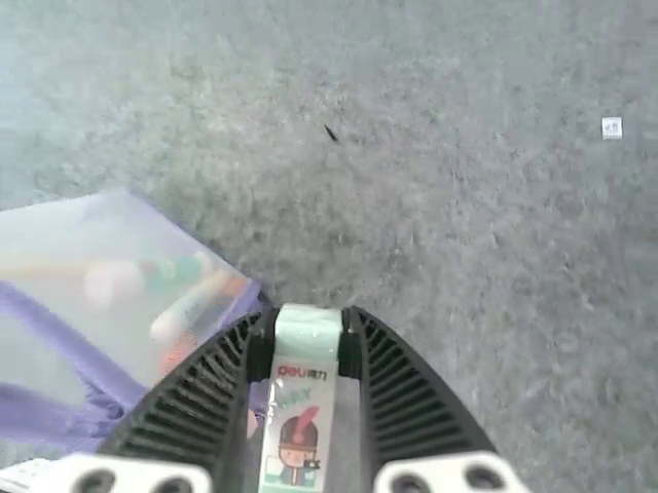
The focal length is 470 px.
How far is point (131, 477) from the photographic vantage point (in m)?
0.074

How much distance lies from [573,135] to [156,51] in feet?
1.144

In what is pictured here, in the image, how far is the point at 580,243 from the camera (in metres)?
0.305

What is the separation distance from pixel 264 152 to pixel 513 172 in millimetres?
187

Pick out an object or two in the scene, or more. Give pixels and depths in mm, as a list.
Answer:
- small pale-green printed block [294, 411]: 126 mm

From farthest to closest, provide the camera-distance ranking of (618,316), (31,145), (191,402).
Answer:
(31,145), (618,316), (191,402)

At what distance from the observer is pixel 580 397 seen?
28.7cm

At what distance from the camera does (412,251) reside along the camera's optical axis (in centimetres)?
33.0

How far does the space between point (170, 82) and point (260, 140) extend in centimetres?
10.6

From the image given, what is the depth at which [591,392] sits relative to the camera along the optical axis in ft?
0.938

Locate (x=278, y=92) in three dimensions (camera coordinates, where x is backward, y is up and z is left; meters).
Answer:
(-0.382, 0.123, 0.037)

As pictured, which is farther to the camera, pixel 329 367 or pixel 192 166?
pixel 192 166

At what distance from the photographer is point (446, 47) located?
0.355m

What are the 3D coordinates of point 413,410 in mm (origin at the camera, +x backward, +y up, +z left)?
(-93, -33, -18)

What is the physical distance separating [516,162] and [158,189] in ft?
0.919

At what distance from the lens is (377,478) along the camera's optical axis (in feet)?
0.258

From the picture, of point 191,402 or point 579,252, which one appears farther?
point 579,252

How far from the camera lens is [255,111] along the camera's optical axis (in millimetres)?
384
